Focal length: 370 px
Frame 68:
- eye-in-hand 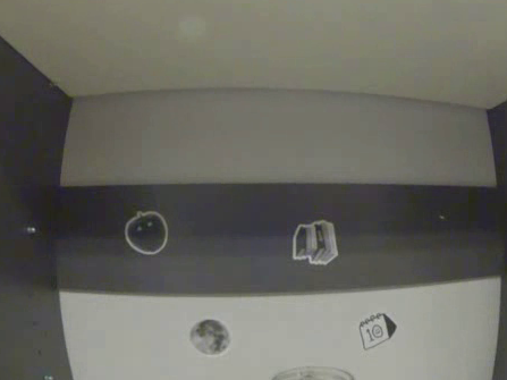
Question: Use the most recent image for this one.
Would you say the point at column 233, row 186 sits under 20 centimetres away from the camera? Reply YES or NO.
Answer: NO

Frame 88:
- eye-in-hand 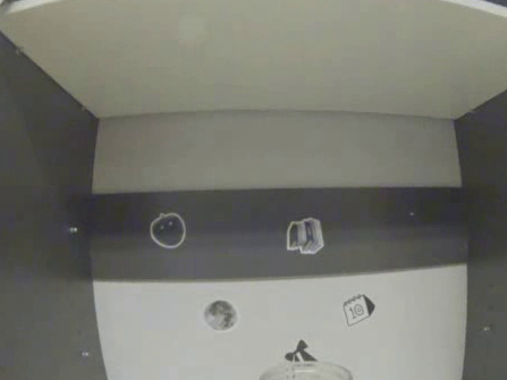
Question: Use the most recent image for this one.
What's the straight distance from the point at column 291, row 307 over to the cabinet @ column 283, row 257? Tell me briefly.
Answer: Roughly 7.3 centimetres.

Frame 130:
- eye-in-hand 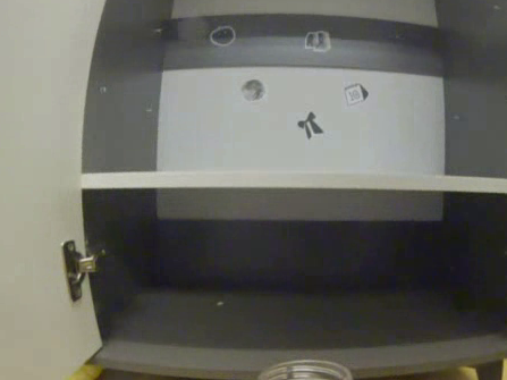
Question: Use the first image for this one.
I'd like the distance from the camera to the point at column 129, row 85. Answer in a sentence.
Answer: The point at column 129, row 85 sits about 36.9 centimetres away.

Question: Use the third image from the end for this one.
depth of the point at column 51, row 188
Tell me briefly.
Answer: Approximately 34.4 centimetres.

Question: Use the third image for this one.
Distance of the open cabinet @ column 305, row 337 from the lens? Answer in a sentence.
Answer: The open cabinet @ column 305, row 337 sits about 39.1 centimetres away.

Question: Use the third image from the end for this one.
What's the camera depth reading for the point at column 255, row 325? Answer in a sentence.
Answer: It's about 34.1 centimetres away.

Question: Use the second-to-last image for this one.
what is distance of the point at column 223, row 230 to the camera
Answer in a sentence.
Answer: I'd estimate 44.5 centimetres.

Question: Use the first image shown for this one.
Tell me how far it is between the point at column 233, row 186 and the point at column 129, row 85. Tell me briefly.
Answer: Around 17.3 centimetres, point to point.

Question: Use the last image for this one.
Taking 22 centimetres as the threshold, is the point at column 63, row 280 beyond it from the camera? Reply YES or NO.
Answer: YES

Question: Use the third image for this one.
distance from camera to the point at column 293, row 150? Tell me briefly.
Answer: 61.7 centimetres or so.

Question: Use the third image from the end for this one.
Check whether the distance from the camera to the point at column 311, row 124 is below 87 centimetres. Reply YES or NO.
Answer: YES

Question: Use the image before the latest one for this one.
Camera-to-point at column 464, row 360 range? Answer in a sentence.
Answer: The camera is 41.7 centimetres from the point at column 464, row 360.

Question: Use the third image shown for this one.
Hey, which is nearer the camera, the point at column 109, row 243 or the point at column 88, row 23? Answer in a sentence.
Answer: Pretty sure it's the point at column 88, row 23.

